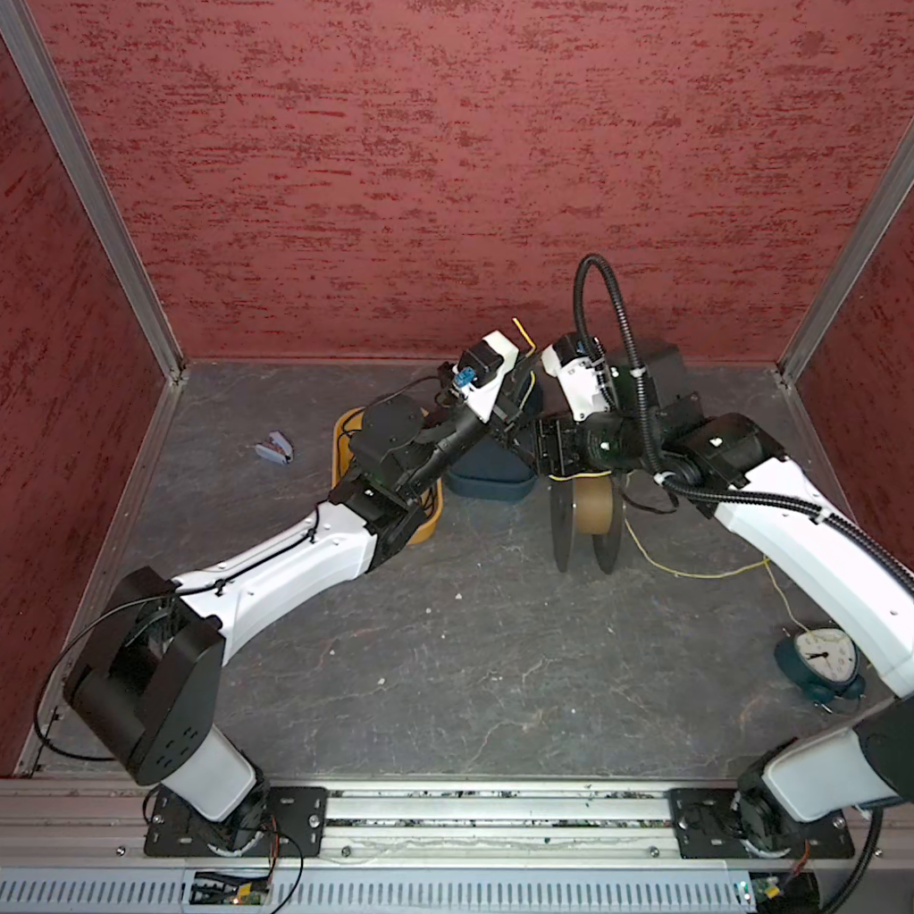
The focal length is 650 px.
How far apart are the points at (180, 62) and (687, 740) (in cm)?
109.5
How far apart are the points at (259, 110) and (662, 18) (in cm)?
53.9
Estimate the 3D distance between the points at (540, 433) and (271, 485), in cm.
56.9
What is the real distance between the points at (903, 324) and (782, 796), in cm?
71.3
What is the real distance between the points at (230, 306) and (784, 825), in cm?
110.3
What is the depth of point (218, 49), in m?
0.831
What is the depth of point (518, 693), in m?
0.858
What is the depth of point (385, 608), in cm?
93.4
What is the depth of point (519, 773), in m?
0.802
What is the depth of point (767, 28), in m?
0.810
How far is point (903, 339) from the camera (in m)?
0.969
